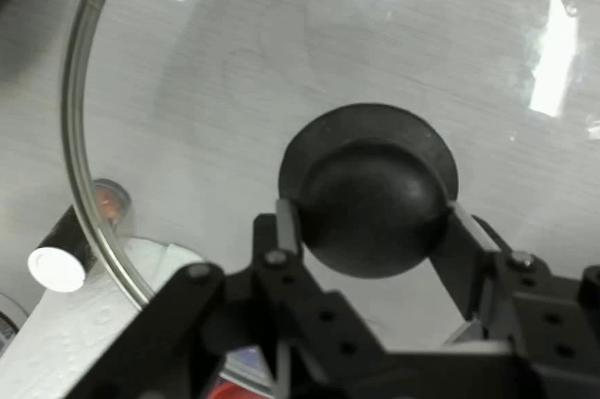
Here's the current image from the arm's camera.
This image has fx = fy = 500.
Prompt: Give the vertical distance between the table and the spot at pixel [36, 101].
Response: Its height is 0.0 cm.

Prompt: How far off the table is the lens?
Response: It's 33.2 cm up.

